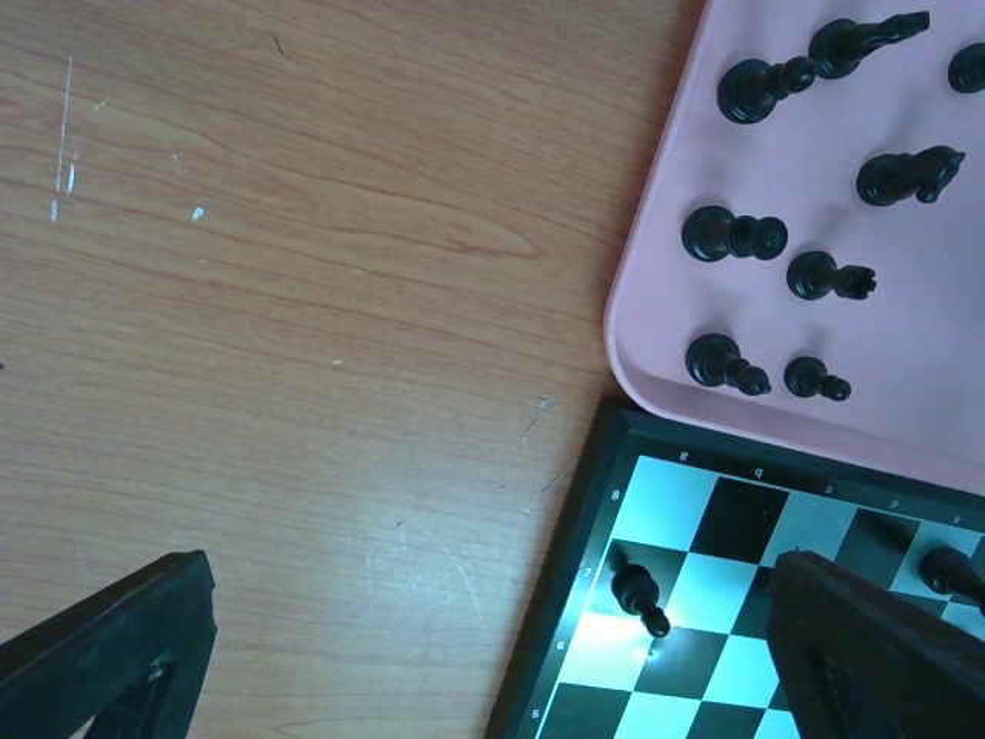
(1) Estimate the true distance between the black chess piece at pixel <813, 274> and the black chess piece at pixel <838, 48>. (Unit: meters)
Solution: 0.072m
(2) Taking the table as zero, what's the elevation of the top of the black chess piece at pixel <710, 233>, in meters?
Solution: 0.042m
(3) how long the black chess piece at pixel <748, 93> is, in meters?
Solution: 0.029m
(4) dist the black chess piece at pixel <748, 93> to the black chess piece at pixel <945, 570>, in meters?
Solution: 0.200m
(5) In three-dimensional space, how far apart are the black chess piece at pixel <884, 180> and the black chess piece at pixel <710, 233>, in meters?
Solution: 0.066m
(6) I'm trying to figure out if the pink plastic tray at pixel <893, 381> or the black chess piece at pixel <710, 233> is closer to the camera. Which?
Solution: the black chess piece
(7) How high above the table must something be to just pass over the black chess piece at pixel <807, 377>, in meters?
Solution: 0.025m
